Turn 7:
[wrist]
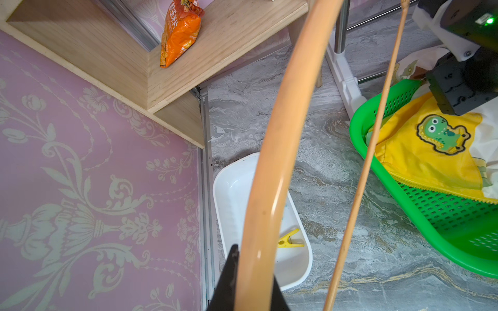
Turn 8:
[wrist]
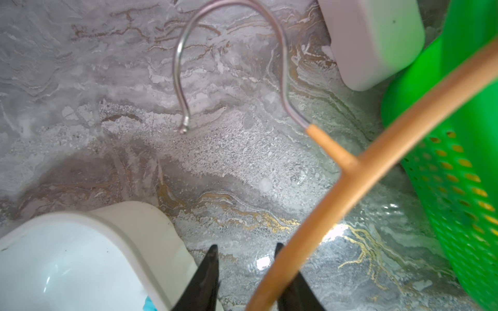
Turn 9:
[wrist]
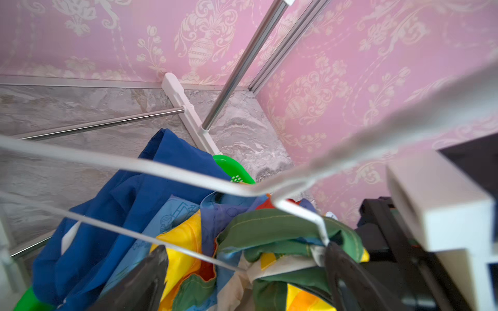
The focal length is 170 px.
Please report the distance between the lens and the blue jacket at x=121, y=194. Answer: It's about 21.2 cm away.
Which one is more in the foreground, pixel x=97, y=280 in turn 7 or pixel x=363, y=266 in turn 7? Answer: Pixel x=97, y=280 in turn 7 is in front.
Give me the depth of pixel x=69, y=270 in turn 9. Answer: I'd say 17.6 cm.
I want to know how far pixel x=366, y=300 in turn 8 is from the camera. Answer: Roughly 15.6 cm.
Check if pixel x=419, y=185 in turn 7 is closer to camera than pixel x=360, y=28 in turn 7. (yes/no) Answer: Yes.
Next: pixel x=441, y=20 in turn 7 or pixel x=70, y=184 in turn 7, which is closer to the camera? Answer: Pixel x=441, y=20 in turn 7 is closer to the camera.
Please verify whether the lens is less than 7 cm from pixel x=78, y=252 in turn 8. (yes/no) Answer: No.
